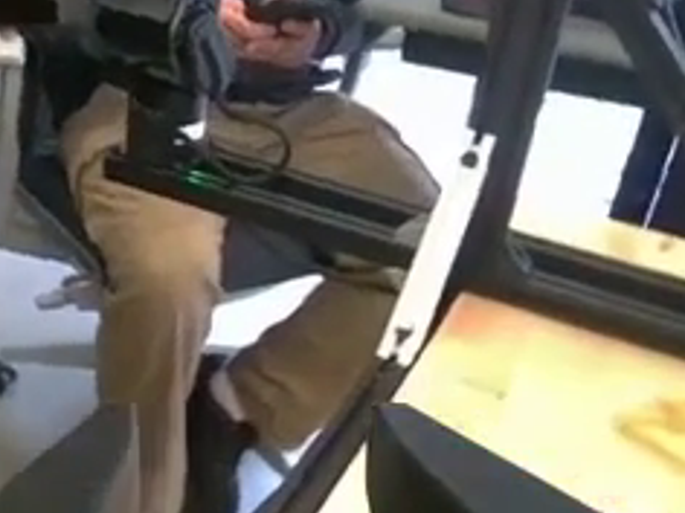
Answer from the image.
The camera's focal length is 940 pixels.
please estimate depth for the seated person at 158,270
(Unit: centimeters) That's 115.5 centimeters.
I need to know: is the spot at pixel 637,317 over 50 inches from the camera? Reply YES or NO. NO
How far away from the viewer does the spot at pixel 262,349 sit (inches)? 58.5 inches.
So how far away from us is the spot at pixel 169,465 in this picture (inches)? Close to 50.8 inches.
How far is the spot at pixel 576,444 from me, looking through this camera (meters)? About 0.513 meters from the camera.
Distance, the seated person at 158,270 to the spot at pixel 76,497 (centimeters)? Somewhere around 109.9 centimeters.
